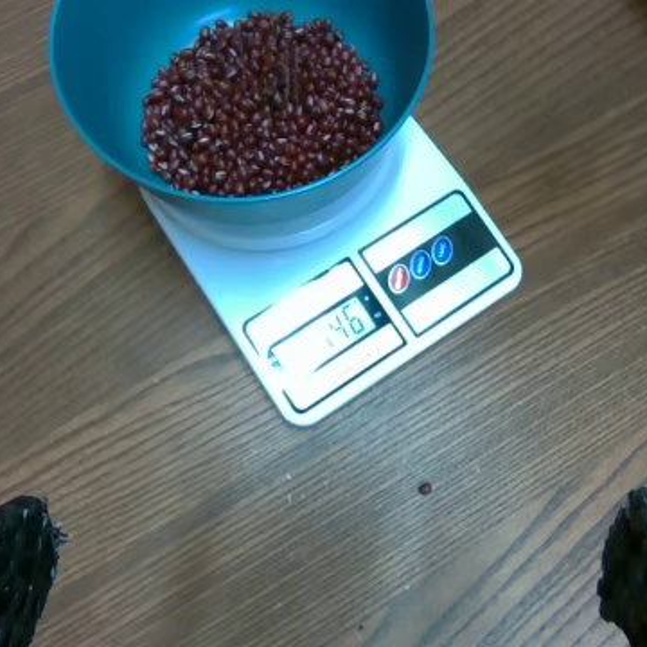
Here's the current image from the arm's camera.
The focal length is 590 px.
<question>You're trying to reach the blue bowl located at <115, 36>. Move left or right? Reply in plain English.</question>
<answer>Left, as far as I can tell.</answer>
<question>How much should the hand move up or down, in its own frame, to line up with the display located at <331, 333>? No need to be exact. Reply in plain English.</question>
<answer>Move 0.07 metres down.</answer>
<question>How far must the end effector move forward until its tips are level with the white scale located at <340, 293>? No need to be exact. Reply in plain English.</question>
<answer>About 0.21 metres along the axis.</answer>
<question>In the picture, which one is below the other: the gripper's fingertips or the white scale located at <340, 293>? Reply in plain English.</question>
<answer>In the picture, the gripper's fingertips are below the white scale located at <340, 293>.</answer>
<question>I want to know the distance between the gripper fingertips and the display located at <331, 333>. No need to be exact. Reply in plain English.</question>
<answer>I estimate 0.21 metres.</answer>
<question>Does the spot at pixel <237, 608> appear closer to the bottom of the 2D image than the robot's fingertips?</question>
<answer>Yes.</answer>
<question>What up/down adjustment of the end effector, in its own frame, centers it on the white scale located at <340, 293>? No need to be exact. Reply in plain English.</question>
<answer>Shift 0.05 metres down.</answer>
